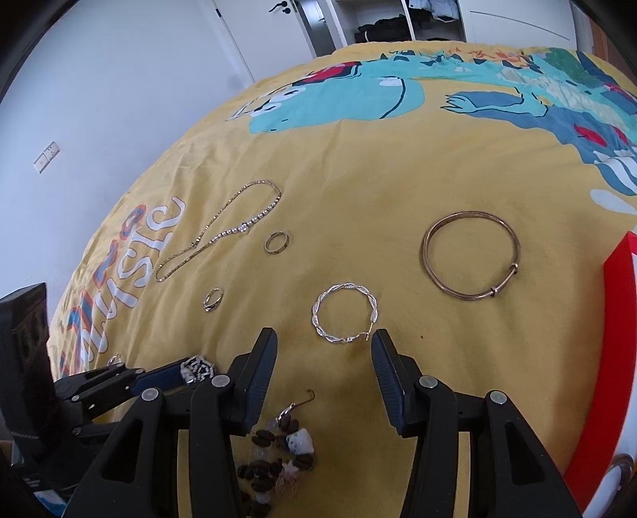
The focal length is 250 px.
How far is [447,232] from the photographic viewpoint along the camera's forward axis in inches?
5.78

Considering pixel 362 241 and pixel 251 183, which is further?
pixel 251 183

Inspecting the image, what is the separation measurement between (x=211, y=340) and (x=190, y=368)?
1.06 inches

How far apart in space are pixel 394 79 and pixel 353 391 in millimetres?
487

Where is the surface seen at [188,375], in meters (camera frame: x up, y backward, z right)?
(-0.073, -0.143, -0.096)

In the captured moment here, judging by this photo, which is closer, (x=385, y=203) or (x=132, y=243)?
(x=385, y=203)

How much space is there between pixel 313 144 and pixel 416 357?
0.241 meters

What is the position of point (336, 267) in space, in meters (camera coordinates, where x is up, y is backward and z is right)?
(0.003, -0.160, 0.008)

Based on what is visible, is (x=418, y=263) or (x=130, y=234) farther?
(x=130, y=234)

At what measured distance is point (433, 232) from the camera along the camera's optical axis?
0.151m

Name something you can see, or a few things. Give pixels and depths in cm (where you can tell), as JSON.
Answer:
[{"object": "bangle", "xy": [472, 255]}, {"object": "beaded earring", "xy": [278, 449], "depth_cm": 10.0}, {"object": "chain", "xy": [222, 231]}, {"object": "red box", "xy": [612, 358]}, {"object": "twisted hoop", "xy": [345, 314]}]

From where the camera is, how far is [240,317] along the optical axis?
6.38 inches

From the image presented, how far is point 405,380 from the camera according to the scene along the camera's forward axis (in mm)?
78

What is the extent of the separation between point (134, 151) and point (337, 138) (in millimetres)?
1541

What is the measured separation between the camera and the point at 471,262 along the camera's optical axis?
13.1 centimetres

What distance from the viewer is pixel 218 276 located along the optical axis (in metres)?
0.193

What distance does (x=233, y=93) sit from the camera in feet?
5.342

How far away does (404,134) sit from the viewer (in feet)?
0.712
